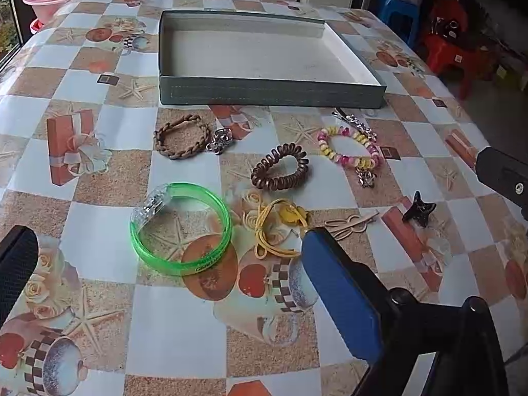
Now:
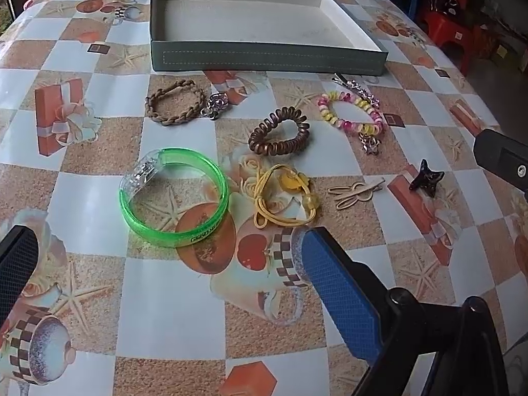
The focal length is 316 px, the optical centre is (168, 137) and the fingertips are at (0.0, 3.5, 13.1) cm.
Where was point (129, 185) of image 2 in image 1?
[139, 217]
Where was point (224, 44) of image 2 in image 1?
[229, 80]
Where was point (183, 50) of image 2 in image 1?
[190, 85]
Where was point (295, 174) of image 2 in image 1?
[294, 208]
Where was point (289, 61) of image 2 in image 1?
[291, 96]
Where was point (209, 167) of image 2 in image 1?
[213, 201]
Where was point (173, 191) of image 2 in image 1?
[180, 223]
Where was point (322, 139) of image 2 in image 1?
[320, 174]
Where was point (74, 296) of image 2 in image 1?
[87, 319]
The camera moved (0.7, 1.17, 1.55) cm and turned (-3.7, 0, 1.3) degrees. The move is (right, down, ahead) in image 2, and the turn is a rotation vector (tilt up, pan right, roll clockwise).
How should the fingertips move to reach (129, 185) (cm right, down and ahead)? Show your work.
Match in image 1: (139, 217)
Lens distortion: small
Corrected for the turn = (139, 217) rotated by (3.7, 0, -1.3) degrees = (141, 196)
Shift in x = 141 - 129 = 12 px
Pixels from centre = 141 - 168 = -27 px
Depth = (focal length * move right - pixels from centre * move ahead) / shift = (316 * 0.7 - (-27) * 1.55) / 12 = (221.2 - (-41.85)) / 12 = 263.05 / 12 = 21.9 cm
Right of the camera = (x - centre x) * depth / focal length = (129 - 168) * 21.9 / 316 = -2.7 cm
Down from the camera = (y - centre y) * depth / focal length = (185 - 137) * 21.9 / 316 = 3.3 cm
Offset = (right, down, depth) - fingertips = (-2.7, 3.3, 21.9) - (0.0, 3.5, 13.1) = (-2.7, -0.2, 8.8) cm
Between the fingers? no
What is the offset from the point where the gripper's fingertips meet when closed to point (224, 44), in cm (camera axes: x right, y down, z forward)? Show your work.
Match in image 1: (229, 80)
Lens distortion: too large to triangulate
Depth ~ 30.7 cm
Right of the camera ~ 5.7 cm
Down from the camera ~ -9.5 cm
Offset = (right, down, depth) - fingertips = (5.7, -9.5, 30.7) - (0.0, 3.5, 13.1) = (5.7, -13.0, 17.6) cm
Between the fingers? no
